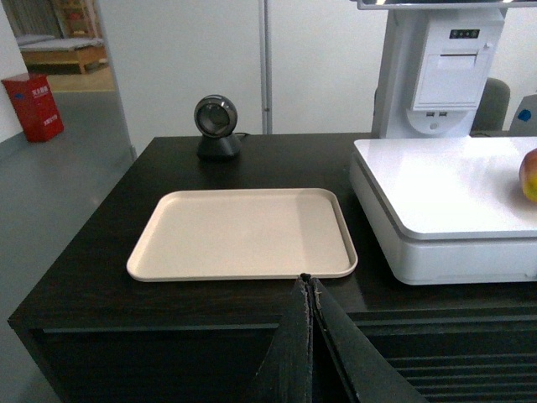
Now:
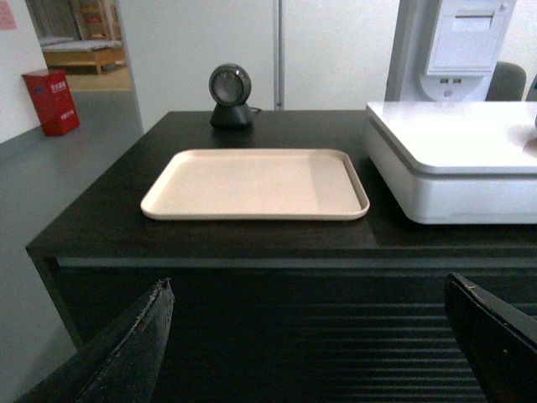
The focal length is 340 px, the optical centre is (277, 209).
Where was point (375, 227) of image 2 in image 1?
[363, 284]
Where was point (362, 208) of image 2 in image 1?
[351, 264]
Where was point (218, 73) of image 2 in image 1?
[203, 105]
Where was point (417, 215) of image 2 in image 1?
[404, 277]
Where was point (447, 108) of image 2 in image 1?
[432, 148]
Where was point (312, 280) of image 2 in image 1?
hidden
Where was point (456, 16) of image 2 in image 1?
[441, 54]
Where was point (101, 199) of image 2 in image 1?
[86, 254]
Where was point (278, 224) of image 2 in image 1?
[267, 283]
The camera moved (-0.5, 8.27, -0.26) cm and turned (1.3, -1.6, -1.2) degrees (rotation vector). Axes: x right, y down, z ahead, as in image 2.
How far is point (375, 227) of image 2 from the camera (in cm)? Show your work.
In image 1: (363, 284)
Lens distortion: small
With the camera's turn undone = (363, 284) rotated by (-1.3, 1.6, 1.2) degrees = (372, 295)
Parallax in y = 295 − 227 = 68 px
Pixels from centre = 295 − 209 = 86 px
Depth = (focal length × move down − pixels from centre × move ahead) / parallax = (340 × 8.27 − 86 × (-0.26)) / 68 = (2811.8 − (-22.36)) / 68 = 2834.16 / 68 = 41.7 cm
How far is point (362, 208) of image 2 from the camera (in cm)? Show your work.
In image 1: (351, 264)
Lens distortion: small
With the camera's turn undone = (351, 264) rotated by (-1.3, 1.6, 1.2) degrees = (360, 274)
Parallax in y = 274 − 208 = 66 px
Pixels from centre = 274 − 209 = 65 px
Depth = (focal length × move down − pixels from centre × move ahead) / parallax = (340 × 8.27 − 65 × (-0.26)) / 66 = (2811.8 − (-16.9)) / 66 = 2828.7 / 66 = 42.9 cm
